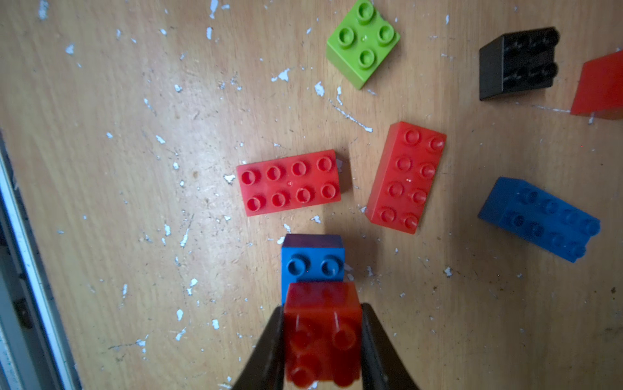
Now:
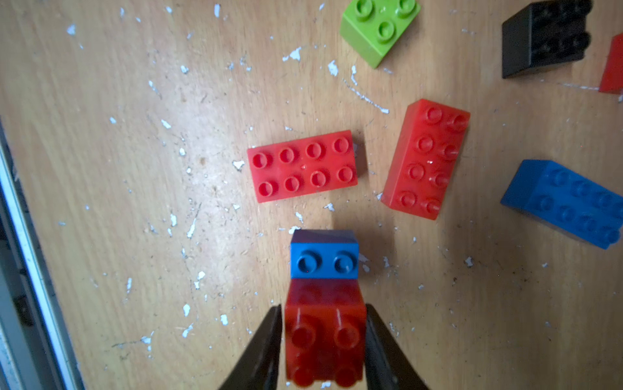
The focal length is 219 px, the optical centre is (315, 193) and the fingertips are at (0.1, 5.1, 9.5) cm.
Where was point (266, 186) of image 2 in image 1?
[254, 201]
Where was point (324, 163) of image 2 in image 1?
[309, 180]
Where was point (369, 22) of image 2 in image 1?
[352, 49]
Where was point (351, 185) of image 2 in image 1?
[335, 200]
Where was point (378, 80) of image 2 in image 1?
[362, 100]
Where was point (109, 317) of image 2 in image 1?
[106, 320]
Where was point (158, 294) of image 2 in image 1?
[152, 299]
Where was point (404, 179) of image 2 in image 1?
[384, 195]
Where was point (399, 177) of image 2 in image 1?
[380, 194]
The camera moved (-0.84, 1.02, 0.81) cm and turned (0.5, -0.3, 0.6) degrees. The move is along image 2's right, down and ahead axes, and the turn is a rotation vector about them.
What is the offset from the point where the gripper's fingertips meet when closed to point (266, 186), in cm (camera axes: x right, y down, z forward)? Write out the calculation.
Match in image 1: (254, 201)
Lens distortion: small, but non-square pixels can throw off triangulation
Depth by eye ~ 13.2 cm
Right of the camera = (x - centre x) * depth / focal length = (266 - 315) * 13.2 / 219 = -3.0 cm
Down from the camera = (y - centre y) * depth / focal length = (186 - 193) * 13.2 / 219 = -0.4 cm
Offset = (right, down, depth) - fingertips = (-3.0, -0.4, 13.2) - (0.1, 5.1, 9.5) = (-3.1, -5.5, 3.7) cm
Between the fingers? no
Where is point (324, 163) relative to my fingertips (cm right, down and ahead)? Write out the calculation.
Match in image 1: (309, 180)
Lens distortion: small
With the camera's turn undone = (309, 180) rotated by (-0.5, 0.3, -0.6) degrees = (310, 182)
Disparity in y = 182 - 163 = 19 px
Pixels from centre = 182 - 193 = -11 px
Depth = (focal length * move down - pixels from centre * move ahead) / disparity = (219 * 1.02 - (-11) * 0.81) / 19 = (223.38 - (-8.91)) / 19 = 232.29 / 19 = 12.2 cm
Right of the camera = (x - centre x) * depth / focal length = (324 - 315) * 12.2 / 219 = 0.5 cm
Down from the camera = (y - centre y) * depth / focal length = (163 - 193) * 12.2 / 219 = -1.7 cm
Offset = (right, down, depth) - fingertips = (0.5, -1.7, 12.2) - (0.1, 5.1, 9.5) = (0.4, -6.8, 2.7) cm
Between the fingers? no
